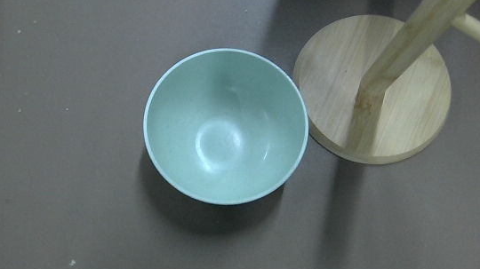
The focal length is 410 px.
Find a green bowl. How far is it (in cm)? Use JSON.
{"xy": [226, 127], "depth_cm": 38.1}
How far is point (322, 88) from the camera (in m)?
0.39
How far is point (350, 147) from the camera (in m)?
0.37
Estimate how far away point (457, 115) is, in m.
0.39
